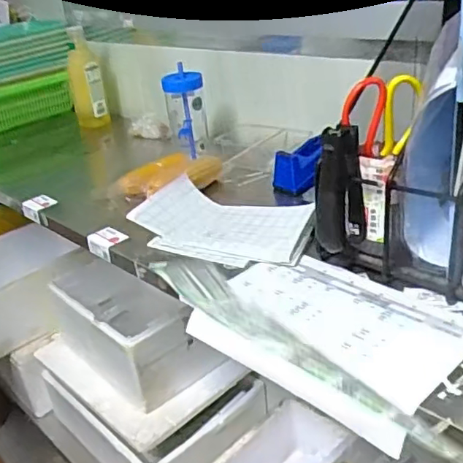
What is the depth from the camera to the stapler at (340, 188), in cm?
69.0
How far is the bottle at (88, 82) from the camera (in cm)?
141.7
